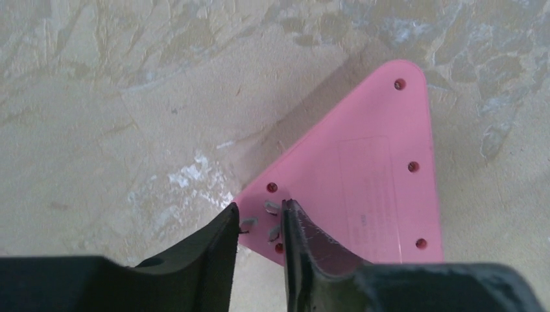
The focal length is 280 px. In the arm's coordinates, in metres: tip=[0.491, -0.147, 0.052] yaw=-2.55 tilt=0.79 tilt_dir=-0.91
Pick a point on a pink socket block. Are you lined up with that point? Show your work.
Pink socket block: at (356, 170)
Spot straight below the gripper: (265, 202)
Offset right in the image ≈ 0.049 m
Offset up in the image ≈ 0.018 m
Image right, in the arm's axes = (cos(yaw), sin(yaw)) = (cos(-2.55), sin(-2.55)) = (-0.830, -0.558)
Image up, in the arm's axes = (-sin(yaw), cos(yaw)) = (0.558, -0.830)
Move = offset right * image right + offset up * image up = 0.049 * (-0.830, -0.558) + 0.018 * (0.558, -0.830) = (-0.031, -0.042) m
Target = tip + move = (0.491, -0.147) + (-0.031, -0.042) = (0.460, -0.189) m
Distance to move = sqrt((-0.031)^2 + (-0.042)^2) = 0.052 m
Lined up (within 0.02 m)? 0.052 >= 0.02, so no
